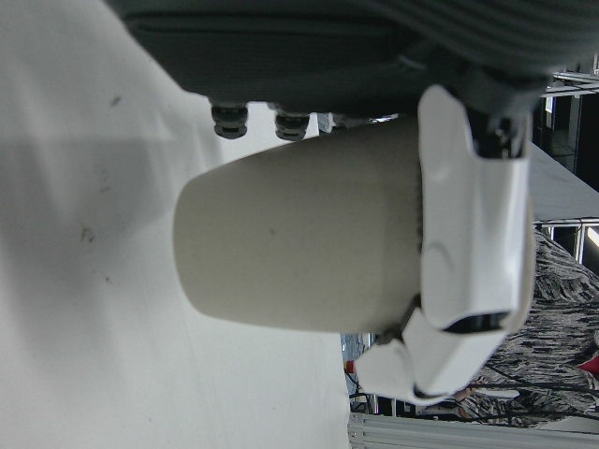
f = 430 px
How do the spot at pixel x=285, y=412 and the spot at pixel x=521, y=192 compare, which is closer to the camera?

The spot at pixel x=521, y=192.

From this vantage point, how far off is the spot at pixel x=150, y=305?

22.1 centimetres.

Which is at a greater distance from the camera, the spot at pixel x=210, y=264 or the spot at pixel x=299, y=119?

The spot at pixel x=299, y=119.

Tell me how far into the scene the spot at pixel x=172, y=19 sits, measured from the camera.

7.7 centimetres.

Determine whether the spot at pixel x=359, y=126 is positioned at a distance of less than 20 centimetres from the camera. Answer yes or no.

Yes.

How far is the spot at pixel x=299, y=119 from the spot at pixel x=150, y=305?

12.7 centimetres.

Using depth, how far is the spot at pixel x=521, y=192 from the spot at pixel x=285, y=412?

40.0 centimetres.

